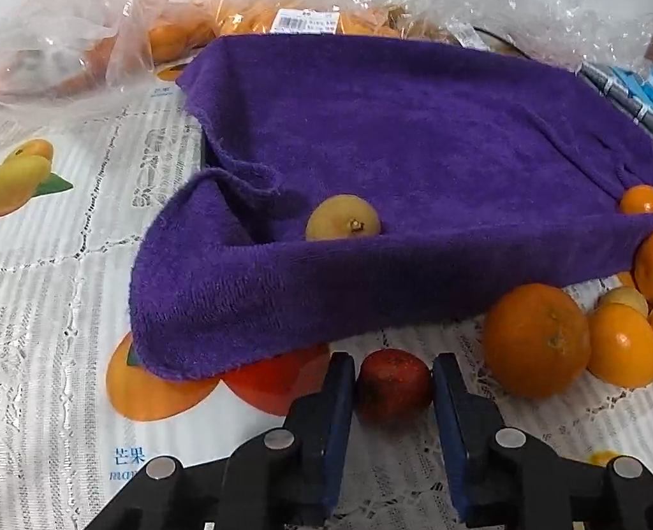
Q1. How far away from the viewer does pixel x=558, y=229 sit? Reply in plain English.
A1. Pixel x=558, y=229 sits about 13.3 centimeters away.

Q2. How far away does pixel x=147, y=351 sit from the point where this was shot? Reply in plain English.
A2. It's 11.7 centimeters away.

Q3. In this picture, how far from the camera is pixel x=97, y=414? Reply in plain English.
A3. The depth is 11.1 centimeters.

